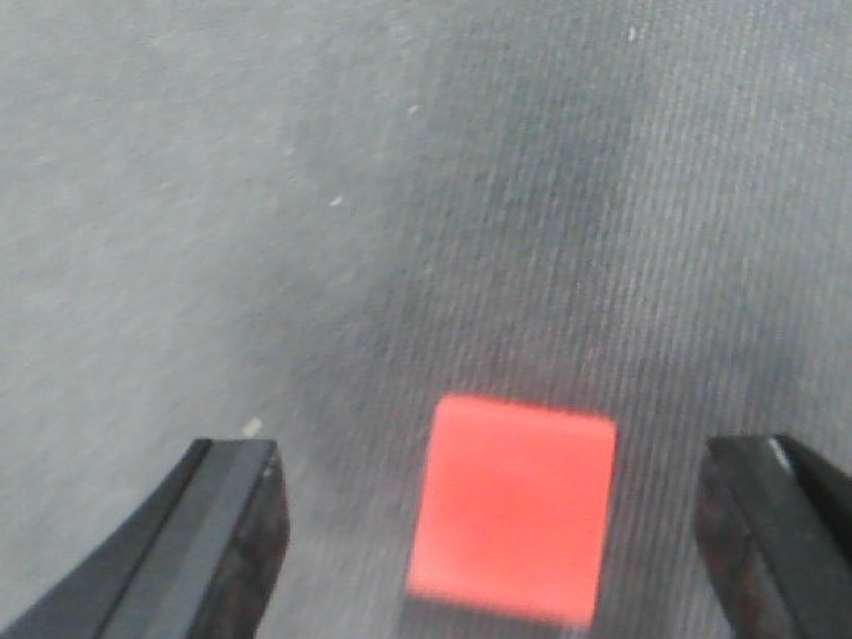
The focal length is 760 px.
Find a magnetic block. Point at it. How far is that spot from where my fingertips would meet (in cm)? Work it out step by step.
Where the fingertips would meet: at (481, 468), depth ≈ 12.0 cm
Magnetic block: at (518, 476), depth ≈ 14.2 cm
Ahead = object depth − fingertip depth = 14.2 − 12.0 = 2.2 cm
Right of the fingertips ≈ 0.7 cm
Down from the fingertips ≈ 0.7 cm
Straight-line distance = √(ahead² + right² + down²) = √(2.2² + 0.7² + 0.7²) = 2.4 cm
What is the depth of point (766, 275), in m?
0.177
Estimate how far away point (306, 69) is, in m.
0.197
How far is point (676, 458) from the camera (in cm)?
17.1
